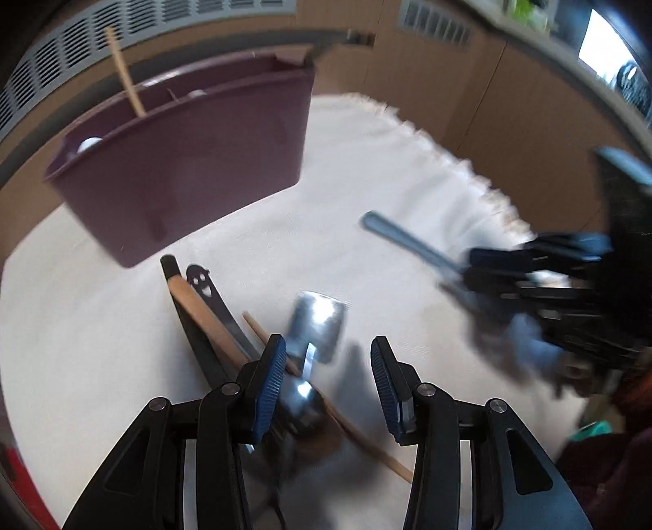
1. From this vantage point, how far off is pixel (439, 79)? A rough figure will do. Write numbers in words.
forty-two centimetres
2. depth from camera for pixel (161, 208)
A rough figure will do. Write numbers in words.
fourteen centimetres
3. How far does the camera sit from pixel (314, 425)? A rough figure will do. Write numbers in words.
twelve centimetres
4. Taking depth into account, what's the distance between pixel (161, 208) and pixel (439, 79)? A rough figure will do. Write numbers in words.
sixty-three centimetres
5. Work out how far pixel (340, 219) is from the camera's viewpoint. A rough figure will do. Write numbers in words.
twenty centimetres
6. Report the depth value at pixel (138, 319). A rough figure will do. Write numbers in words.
fourteen centimetres
